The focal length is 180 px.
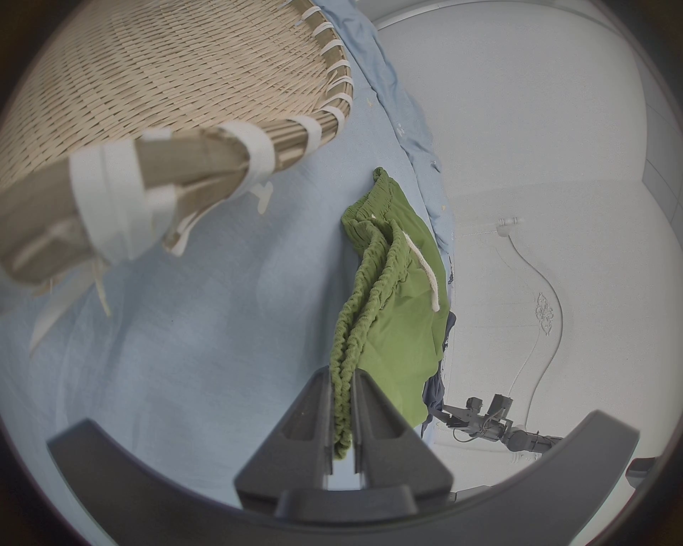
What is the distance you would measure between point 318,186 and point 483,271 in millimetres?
1198

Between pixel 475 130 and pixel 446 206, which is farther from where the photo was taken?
pixel 475 130

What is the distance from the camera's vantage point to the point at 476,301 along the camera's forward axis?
89.3cm

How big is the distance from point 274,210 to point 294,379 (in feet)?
0.403

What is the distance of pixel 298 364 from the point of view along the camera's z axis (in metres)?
0.128

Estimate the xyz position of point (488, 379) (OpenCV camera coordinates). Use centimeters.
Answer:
(69.7, 50.3, 65.0)

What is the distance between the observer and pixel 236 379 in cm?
8.9

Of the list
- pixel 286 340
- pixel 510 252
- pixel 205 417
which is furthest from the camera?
pixel 510 252

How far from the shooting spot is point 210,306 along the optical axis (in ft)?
0.276

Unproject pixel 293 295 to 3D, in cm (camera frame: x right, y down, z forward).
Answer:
(-3.5, 1.6, 13.1)

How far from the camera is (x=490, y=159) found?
44.20 inches

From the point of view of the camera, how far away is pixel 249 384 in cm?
9.5

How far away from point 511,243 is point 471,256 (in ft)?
0.952

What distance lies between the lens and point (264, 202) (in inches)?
4.49

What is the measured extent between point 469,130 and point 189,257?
178.8 centimetres

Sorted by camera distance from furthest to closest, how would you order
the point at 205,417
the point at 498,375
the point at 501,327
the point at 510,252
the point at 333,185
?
the point at 510,252 > the point at 501,327 > the point at 498,375 > the point at 333,185 > the point at 205,417

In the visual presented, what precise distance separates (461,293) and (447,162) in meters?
1.128

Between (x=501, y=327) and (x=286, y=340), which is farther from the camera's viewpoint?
(x=501, y=327)

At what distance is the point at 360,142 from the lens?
24.0cm

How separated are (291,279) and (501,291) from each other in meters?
1.172

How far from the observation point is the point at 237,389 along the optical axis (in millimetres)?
88

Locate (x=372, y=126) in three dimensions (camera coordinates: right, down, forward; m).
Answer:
(0.058, -0.279, 0.292)

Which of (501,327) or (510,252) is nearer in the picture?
(501,327)
